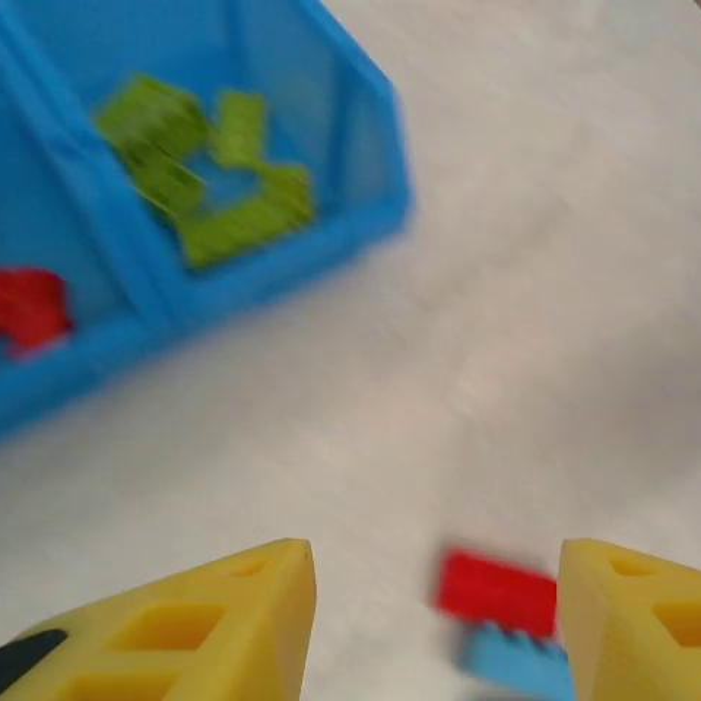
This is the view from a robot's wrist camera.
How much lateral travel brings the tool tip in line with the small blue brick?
Right by 4.7 cm.
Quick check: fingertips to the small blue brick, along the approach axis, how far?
11.2 cm.
